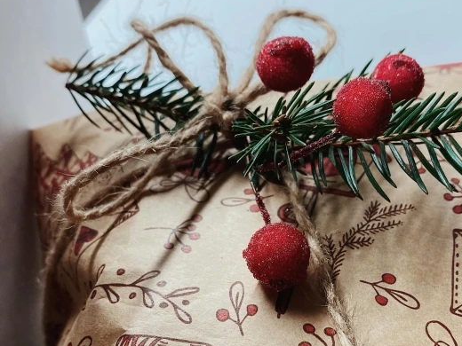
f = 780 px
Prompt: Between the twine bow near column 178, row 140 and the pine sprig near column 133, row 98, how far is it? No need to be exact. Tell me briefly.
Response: Close to 3 cm.

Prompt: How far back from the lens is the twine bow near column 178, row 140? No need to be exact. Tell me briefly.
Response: Roughly 23 cm.

